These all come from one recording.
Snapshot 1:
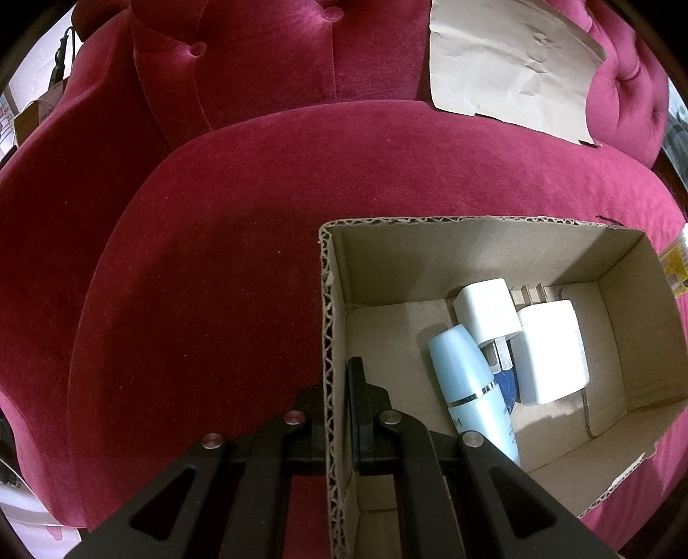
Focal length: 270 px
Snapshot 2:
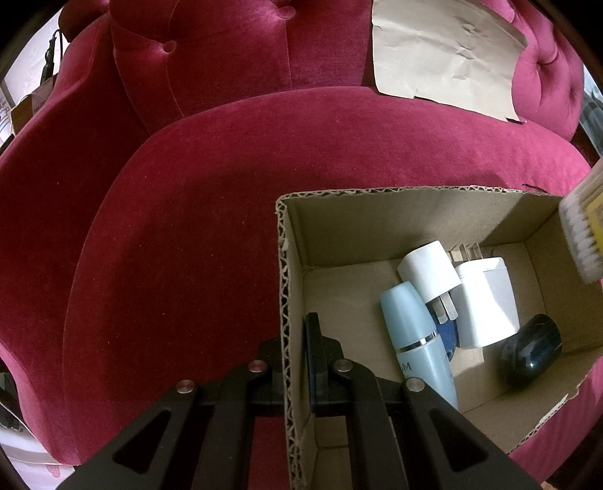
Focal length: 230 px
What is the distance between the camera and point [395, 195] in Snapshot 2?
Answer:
~3.5 inches.
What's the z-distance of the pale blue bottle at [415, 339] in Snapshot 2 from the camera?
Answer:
~4.0 inches.
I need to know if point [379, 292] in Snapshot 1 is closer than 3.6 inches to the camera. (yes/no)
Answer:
No.
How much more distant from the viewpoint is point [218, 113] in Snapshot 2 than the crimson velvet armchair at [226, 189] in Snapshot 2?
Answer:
~3.0 inches.
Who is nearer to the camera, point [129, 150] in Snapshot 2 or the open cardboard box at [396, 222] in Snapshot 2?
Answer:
The open cardboard box at [396, 222] in Snapshot 2.
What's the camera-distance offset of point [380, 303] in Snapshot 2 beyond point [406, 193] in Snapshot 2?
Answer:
~1.7 inches.
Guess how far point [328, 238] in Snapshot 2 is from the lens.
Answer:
~4.5 inches.
